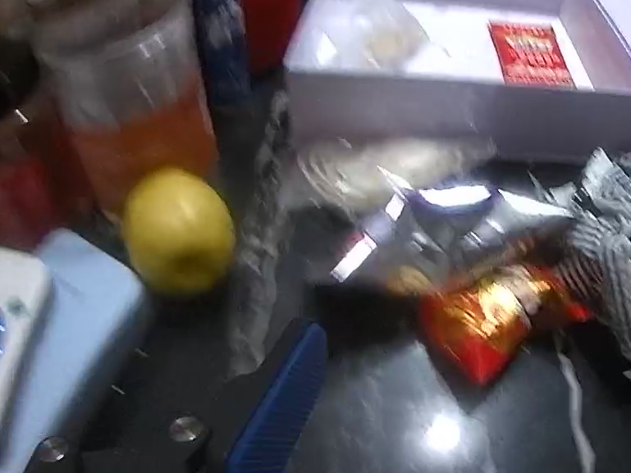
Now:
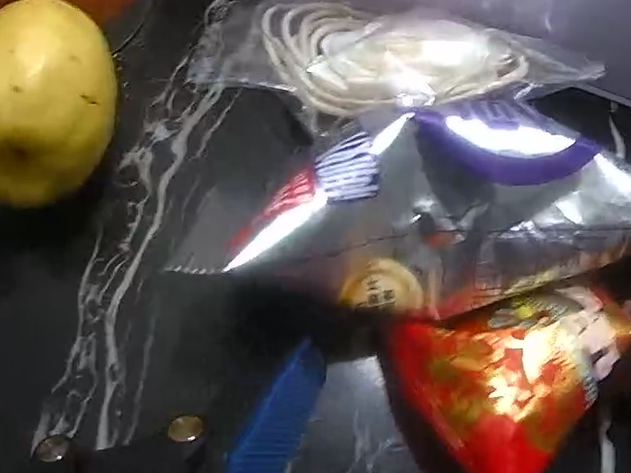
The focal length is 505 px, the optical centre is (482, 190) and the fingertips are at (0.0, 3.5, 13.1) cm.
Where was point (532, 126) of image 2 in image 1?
[466, 188]
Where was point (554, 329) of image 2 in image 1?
[499, 288]
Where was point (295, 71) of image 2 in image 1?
[332, 192]
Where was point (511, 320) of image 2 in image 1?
[478, 288]
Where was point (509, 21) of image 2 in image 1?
[447, 130]
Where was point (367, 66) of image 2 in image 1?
[370, 179]
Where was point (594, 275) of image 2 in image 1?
[522, 257]
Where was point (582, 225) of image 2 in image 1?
[504, 233]
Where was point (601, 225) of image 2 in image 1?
[514, 231]
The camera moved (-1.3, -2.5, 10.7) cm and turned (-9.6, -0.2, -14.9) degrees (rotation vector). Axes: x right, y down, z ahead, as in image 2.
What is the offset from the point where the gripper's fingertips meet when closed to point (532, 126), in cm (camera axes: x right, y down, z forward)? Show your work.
Same point in image 1: (466, 188)
Lens distortion: small
Corrected for the turn = (466, 188) rotated by (9.6, 0.2, 14.9) degrees = (480, 100)
Shift in x = 480 - 532 = -52 px
Pixels from centre = 480 - 482 = -2 px
Depth = (focal length · move right - pixels from centre · move ahead) / shift = (505 · (-1.3) - (-2) · 10.7) / (-52) = (-656.5 - (-21.4)) / (-52) = -635.1 / (-52) = 12.2 cm
Right of the camera = (x - centre x) · depth / focal length = (532 - 482) · 12.2 / 505 = 1.2 cm
Down from the camera = (y - centre y) · depth / focal length = (126 - 190) · 12.2 / 505 = -1.5 cm
Offset = (right, down, depth) - fingertips = (1.2, -1.5, 12.2) - (0.0, 3.5, 13.1) = (1.2, -5.0, -0.9) cm
If I closed now, would that point be between the fingertips? no
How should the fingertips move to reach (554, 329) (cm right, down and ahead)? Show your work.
Same point in image 1: (499, 288)
Lens distortion: small
Corrected for the turn = (499, 288) rotated by (9.6, 0.2, 14.9) degrees = (486, 204)
Shift in y = 204 - 329 = -125 px
Pixels from centre = 204 - 190 = 14 px
Depth = (focal length · move down - pixels from centre · move ahead) / shift = (505 · (-2.5) - 14 · 10.7) / (-125) = (-1262.5 - 149.8) / (-125) = -1412.3 / (-125) = 11.3 cm
Right of the camera = (x - centre x) · depth / focal length = (554 - 482) · 11.3 / 505 = 1.6 cm
Down from the camera = (y - centre y) · depth / focal length = (329 - 190) · 11.3 / 505 = 3.1 cm
Offset = (right, down, depth) - fingertips = (1.6, 3.1, 11.3) - (0.0, 3.5, 13.1) = (1.6, -0.4, -1.8) cm
If I closed now, would that point be between the fingertips? yes
